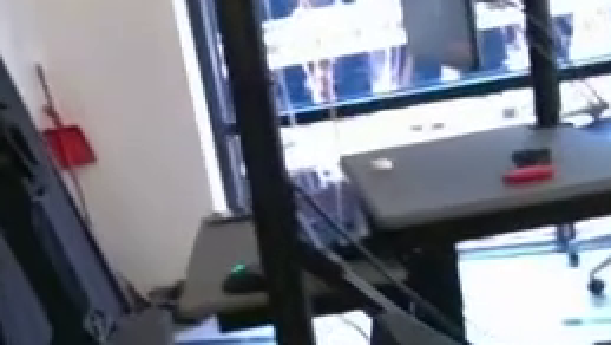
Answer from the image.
which of pixel (22, 336) and pixel (187, 308) does the camera see from farther away Pixel (22, 336)
Depth ordering question: pixel (234, 244) in front of pixel (607, 256) relative to the camera? Yes
What is the distance between the camera and pixel (430, 284)? Report lengths in feet. A rough figure will do. Approx. 4 feet
